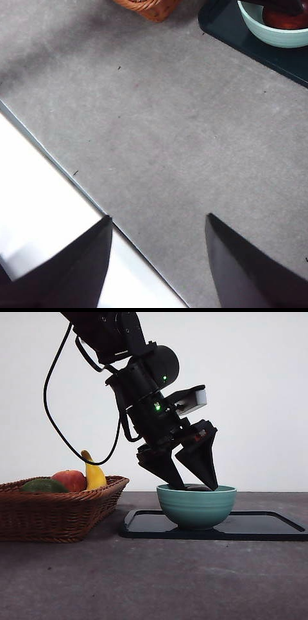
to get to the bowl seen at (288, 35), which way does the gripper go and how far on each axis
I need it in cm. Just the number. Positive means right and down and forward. 12.8, -7.7, 20.7
